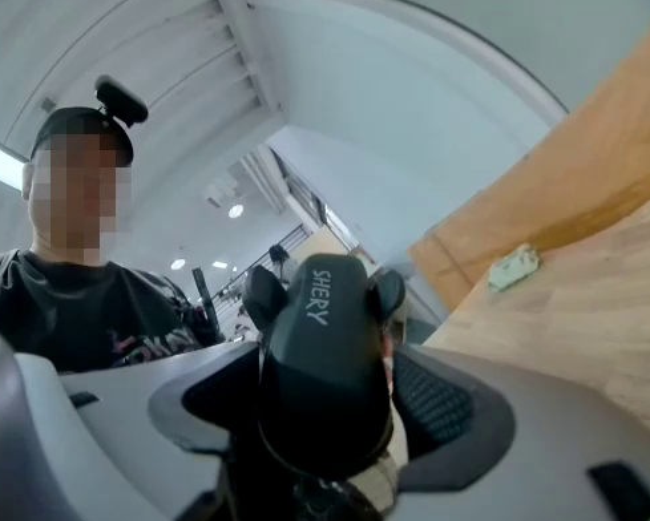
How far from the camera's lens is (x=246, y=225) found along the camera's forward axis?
15.271ft

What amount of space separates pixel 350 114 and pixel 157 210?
201.8 cm

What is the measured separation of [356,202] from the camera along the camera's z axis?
1.760 m

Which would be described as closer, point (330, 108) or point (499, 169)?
point (499, 169)

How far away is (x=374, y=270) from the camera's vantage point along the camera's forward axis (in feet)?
4.965

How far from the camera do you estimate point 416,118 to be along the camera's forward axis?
25.51 inches

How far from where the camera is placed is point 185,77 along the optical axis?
37.35 inches

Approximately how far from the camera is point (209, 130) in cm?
148.4

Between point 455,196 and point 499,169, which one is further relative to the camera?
point 455,196

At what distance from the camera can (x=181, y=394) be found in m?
0.053

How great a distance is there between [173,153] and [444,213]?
2.204 m

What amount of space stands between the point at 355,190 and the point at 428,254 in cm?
80.8

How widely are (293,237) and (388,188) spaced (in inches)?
152.46

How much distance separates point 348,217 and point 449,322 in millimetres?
1722

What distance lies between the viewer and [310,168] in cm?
211.9

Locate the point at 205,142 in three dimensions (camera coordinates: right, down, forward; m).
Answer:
(-1.157, -1.120, 1.565)

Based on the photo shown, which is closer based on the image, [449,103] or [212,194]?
[449,103]

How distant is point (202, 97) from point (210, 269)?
3.946 metres

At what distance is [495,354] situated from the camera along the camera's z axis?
0.355 metres

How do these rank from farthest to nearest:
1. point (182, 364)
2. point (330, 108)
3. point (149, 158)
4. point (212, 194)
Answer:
1. point (212, 194)
2. point (149, 158)
3. point (330, 108)
4. point (182, 364)

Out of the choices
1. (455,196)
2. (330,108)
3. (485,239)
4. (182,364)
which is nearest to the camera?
(182,364)

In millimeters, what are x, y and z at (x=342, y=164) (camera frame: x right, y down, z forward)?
(139, -759, 1469)

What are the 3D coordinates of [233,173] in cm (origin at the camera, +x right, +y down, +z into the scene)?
(-224.3, -210.4, 434.9)
